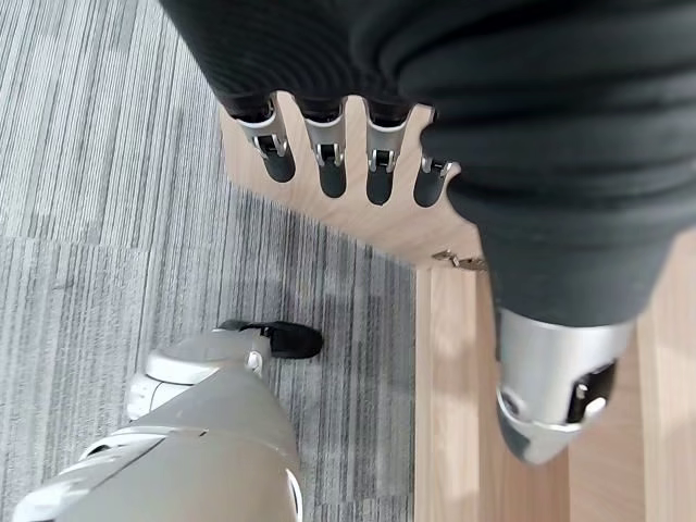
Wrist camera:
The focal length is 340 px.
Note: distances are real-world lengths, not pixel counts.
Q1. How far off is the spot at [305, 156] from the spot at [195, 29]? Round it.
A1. Estimated: 39 cm.

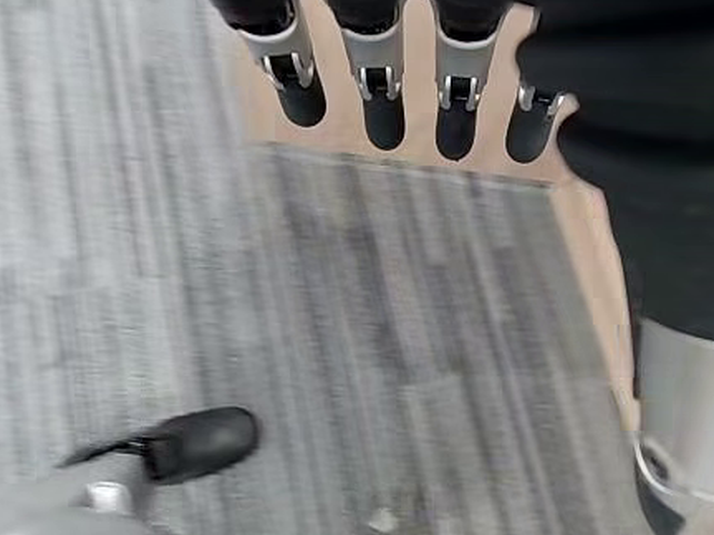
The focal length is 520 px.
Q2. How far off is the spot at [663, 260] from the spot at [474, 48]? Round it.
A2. Estimated: 10 cm.

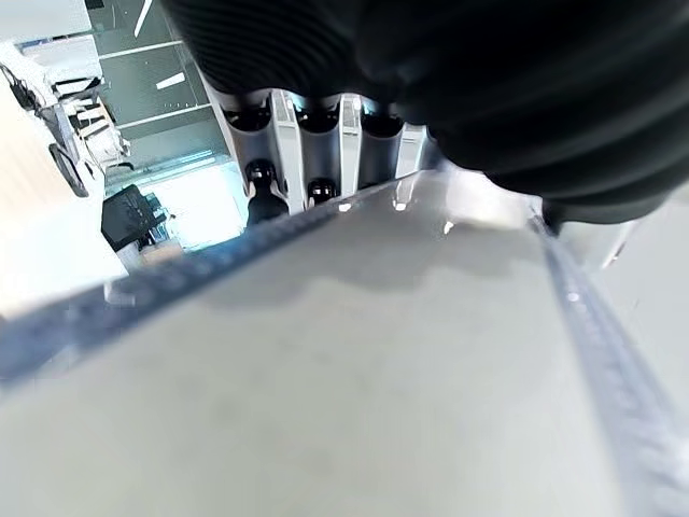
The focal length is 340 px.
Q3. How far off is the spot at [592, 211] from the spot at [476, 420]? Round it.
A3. Estimated: 5 cm.

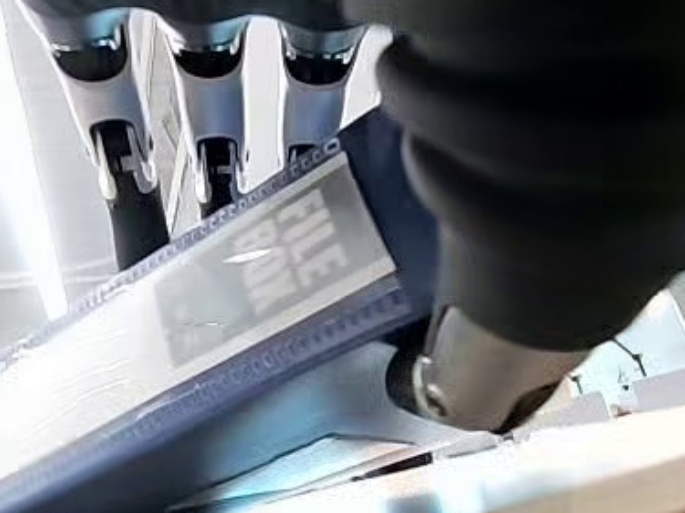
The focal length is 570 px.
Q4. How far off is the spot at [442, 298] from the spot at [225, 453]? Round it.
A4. Estimated: 6 cm.

